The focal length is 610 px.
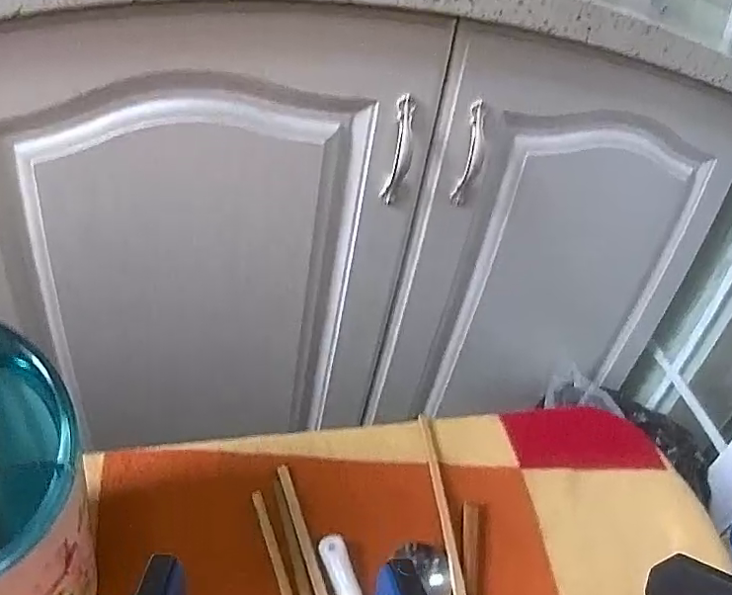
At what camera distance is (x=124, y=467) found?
0.326 m

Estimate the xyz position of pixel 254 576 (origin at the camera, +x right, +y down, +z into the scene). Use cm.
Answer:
(-5.6, 14.4, 28.8)

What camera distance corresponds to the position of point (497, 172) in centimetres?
58.6

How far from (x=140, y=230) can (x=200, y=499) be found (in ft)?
0.909

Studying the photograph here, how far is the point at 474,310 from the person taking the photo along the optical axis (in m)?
0.705

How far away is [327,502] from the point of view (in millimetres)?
332

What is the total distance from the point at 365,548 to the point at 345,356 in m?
0.386

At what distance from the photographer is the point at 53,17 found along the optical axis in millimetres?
365

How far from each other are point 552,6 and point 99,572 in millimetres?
525

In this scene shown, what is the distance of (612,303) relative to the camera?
77.7cm

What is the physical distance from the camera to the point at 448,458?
14.72 inches

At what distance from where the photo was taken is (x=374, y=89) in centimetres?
49.4

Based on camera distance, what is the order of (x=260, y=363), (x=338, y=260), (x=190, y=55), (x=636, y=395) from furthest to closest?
(x=636, y=395), (x=260, y=363), (x=338, y=260), (x=190, y=55)

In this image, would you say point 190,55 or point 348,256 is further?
point 348,256

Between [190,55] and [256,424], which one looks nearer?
[190,55]

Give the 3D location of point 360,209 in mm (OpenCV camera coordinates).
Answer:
(-4, -83, 569)

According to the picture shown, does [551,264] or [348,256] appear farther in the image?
[551,264]

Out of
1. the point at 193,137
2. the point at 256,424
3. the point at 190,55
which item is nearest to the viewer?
the point at 190,55

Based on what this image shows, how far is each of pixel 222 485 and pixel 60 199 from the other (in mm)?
291

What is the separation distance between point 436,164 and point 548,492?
318 millimetres

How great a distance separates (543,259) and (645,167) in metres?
0.166

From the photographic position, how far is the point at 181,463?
336mm

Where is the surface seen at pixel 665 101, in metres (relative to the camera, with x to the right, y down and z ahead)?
(0.324, -0.225, 0.581)
